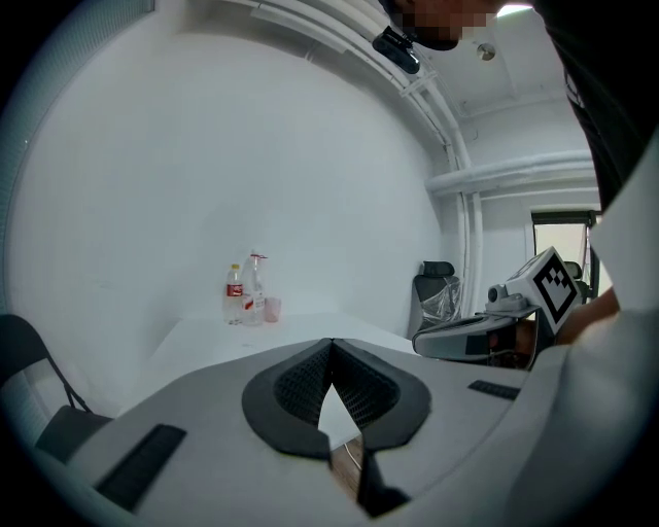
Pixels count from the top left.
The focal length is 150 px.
- How far would I have to move to get from pixel (351,205) to pixel (397,369) in a straight line? In m, please.
- 0.928 metres
- What's the z-distance of pixel (248,181) from the camera? In m, please.
- 0.574 metres
- what depth is pixel (312,257) at
In m, please.
- 0.770 metres
- Would you say pixel (351,205) sits under 2.1 metres away from the camera?
- Yes
